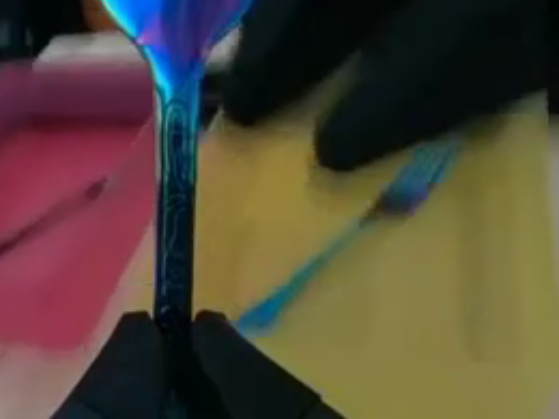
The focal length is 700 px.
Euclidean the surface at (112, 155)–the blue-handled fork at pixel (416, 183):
23.5cm.
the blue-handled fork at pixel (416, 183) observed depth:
47.7cm.
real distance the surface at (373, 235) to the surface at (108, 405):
38.4cm.
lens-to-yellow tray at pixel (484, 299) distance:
39.9cm.
